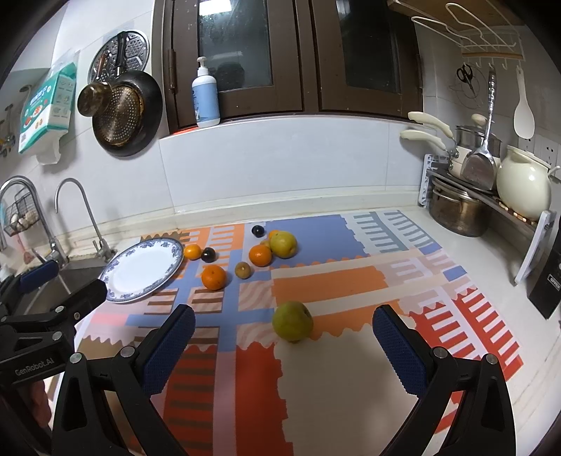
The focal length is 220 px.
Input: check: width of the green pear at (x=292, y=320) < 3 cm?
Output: no
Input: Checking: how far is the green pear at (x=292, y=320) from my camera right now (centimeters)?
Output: 23.2
